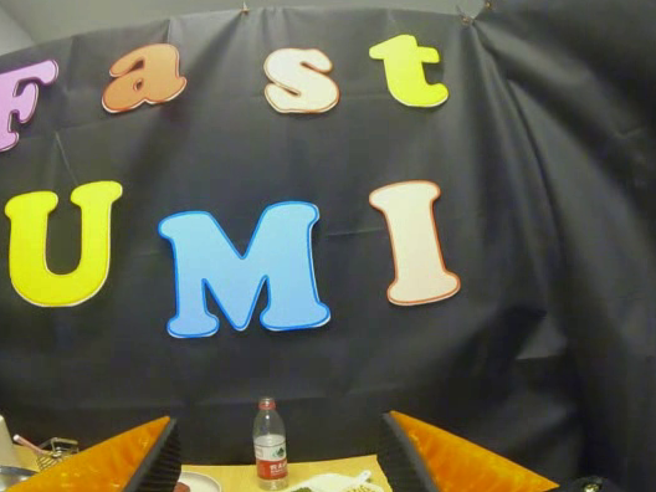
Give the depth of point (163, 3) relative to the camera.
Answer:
1.852 meters
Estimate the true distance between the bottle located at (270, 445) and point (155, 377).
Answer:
0.315 meters
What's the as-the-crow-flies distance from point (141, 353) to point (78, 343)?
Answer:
0.161 meters
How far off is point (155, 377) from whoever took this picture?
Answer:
0.770 meters
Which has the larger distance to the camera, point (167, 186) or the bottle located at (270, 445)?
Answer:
point (167, 186)
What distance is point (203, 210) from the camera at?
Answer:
0.860 meters
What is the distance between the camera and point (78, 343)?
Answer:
0.758 meters
